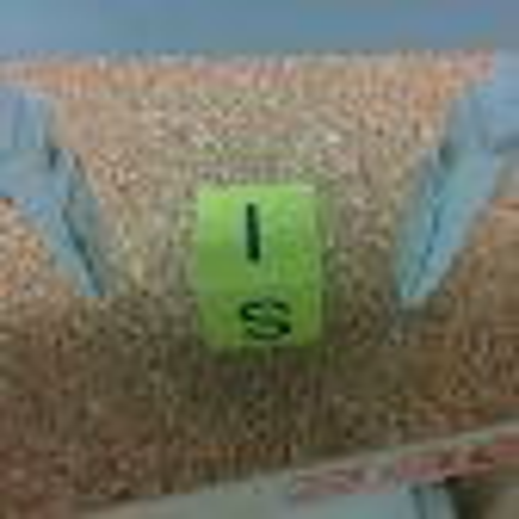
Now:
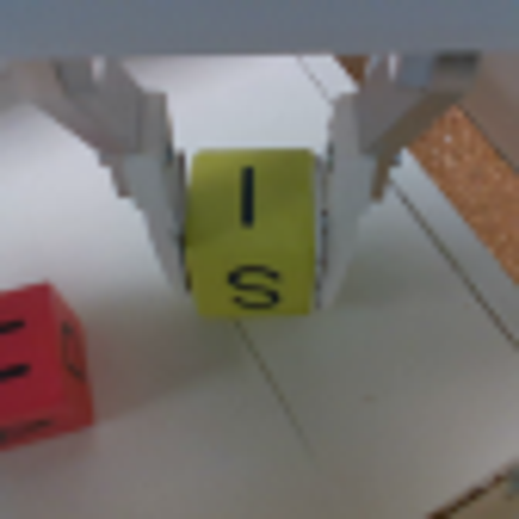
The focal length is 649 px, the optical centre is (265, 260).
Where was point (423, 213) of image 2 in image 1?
out of view
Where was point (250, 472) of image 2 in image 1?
out of view
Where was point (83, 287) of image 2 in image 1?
out of view
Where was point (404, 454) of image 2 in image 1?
out of view
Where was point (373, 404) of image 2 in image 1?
out of view
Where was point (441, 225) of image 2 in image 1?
out of view
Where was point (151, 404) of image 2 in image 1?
out of view
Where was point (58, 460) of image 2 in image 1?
out of view
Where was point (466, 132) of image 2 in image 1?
out of view
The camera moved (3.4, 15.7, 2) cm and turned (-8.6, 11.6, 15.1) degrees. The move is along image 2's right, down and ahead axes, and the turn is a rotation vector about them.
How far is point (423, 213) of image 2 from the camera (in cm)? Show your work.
In image 1: out of view, so can't triangulate
Depth ≈ 22.5 cm
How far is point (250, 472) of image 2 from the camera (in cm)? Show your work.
In image 1: out of view, so can't triangulate
Depth ≈ 18.7 cm
